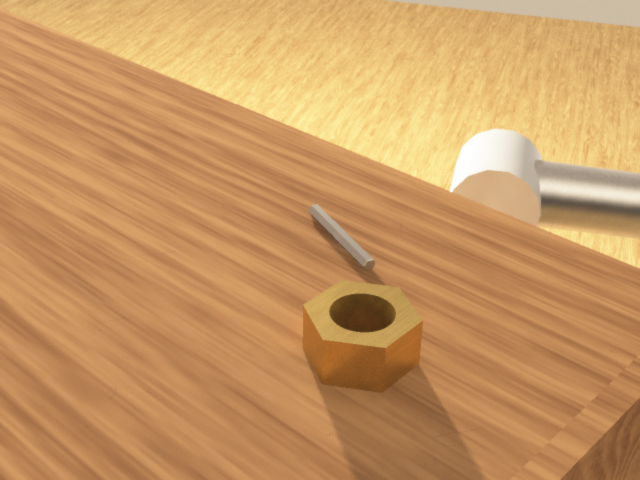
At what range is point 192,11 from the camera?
4767 millimetres

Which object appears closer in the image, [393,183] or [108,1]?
[393,183]

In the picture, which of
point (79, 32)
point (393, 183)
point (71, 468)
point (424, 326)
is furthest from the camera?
point (79, 32)

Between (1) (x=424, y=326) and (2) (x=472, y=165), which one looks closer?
(1) (x=424, y=326)

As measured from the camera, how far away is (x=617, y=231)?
2.667 feet

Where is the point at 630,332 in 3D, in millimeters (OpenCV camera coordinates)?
(102, 30, 306)

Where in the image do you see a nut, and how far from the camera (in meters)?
(361, 350), 0.271 meters

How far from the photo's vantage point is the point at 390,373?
27.7 centimetres

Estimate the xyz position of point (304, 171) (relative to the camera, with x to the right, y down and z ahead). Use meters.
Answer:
(-0.007, -0.029, 0.402)

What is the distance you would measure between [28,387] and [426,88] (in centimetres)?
375.0

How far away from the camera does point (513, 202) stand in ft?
2.504

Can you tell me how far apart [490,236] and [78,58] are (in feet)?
0.890

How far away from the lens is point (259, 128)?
439 millimetres

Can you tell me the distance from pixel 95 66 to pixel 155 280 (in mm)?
217

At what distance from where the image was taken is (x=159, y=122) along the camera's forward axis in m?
0.443

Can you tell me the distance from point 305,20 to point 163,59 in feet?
2.811

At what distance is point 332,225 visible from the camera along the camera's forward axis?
13.92 inches

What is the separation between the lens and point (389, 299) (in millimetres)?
290
